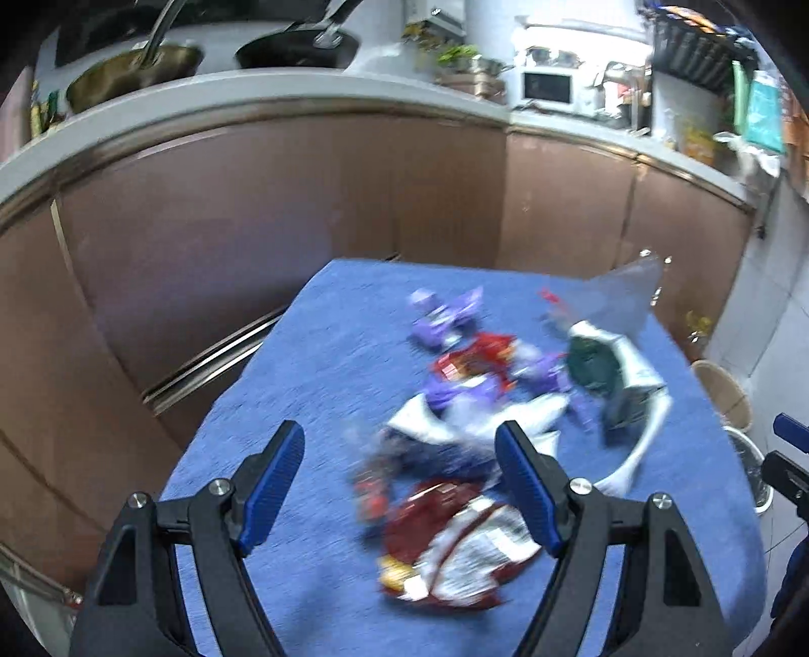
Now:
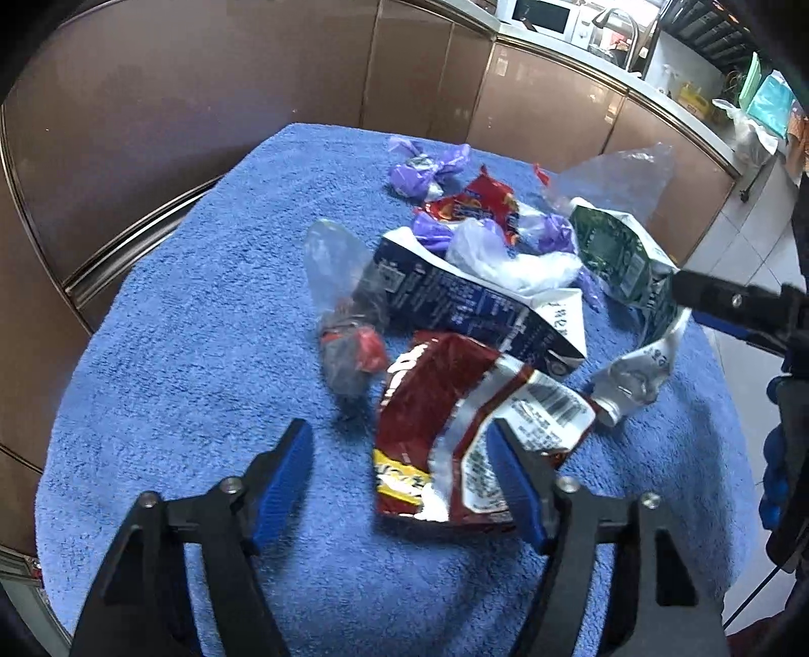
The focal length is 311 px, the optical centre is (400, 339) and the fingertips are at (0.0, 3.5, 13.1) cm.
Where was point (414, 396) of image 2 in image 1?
[409, 527]
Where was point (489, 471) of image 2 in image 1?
[461, 573]
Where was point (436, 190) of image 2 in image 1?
[452, 339]
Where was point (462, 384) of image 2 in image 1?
[445, 518]
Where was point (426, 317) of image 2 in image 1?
[429, 467]
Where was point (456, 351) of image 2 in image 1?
[441, 498]
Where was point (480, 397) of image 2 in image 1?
[456, 527]
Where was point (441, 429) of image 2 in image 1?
[428, 546]
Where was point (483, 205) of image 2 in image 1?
[485, 358]
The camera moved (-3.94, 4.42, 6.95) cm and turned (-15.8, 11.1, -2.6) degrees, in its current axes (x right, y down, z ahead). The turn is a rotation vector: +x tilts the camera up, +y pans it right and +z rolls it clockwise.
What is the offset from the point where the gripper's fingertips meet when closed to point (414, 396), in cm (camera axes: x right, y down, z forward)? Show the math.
Same point in image 1: (409, 527)
Lens distortion: significant, but it mostly cancels in the depth
With the camera's turn undone = (409, 527) rotated by (15.8, -11.1, 2.6) degrees = (344, 425)
Shift in x = 344 - 414 = -70 px
Pixels from centre = 344 - 400 = -56 px
Depth = (focal length · move right - pixels from centre · move ahead) / shift = (311 · (-3.94) - (-56) · 6.95) / (-70) = (-1225.34 - (-389.2)) / (-70) = -836.14 / (-70) = 11.9 cm
Right of the camera = (x - centre x) · depth / focal length = (414 - 400) · 11.9 / 311 = 0.5 cm
Down from the camera = (y - centre y) · depth / focal length = (396 - 339) · 11.9 / 311 = 2.2 cm
From the fingertips = (right, down, depth) - fingertips = (0.5, 2.2, 11.9) - (0.0, 3.5, 13.1) = (0.5, -1.3, -1.2) cm
If I closed now, would that point be between the fingertips? maybe
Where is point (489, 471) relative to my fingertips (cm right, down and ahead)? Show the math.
Same point in image 1: (461, 573)
Lens distortion: significant, but it mostly cancels in the depth
With the camera's turn undone = (461, 573) rotated by (15.8, -11.1, 2.6) degrees = (388, 458)
Shift in x = 388 - 489 = -101 px
Pixels from centre = 388 - 400 = -12 px
Depth = (focal length · move right - pixels from centre · move ahead) / shift = (311 · (-3.94) - (-12) · 6.95) / (-101) = (-1225.34 - (-83.4)) / (-101) = -1141.94 / (-101) = 11.3 cm
Right of the camera ≈ 3.6 cm
Down from the camera ≈ 5.3 cm
From the fingertips = (right, down, depth) - fingertips = (3.6, 5.3, 11.3) - (0.0, 3.5, 13.1) = (3.6, 1.8, -1.8) cm
If I closed now, would that point be between the fingertips? maybe
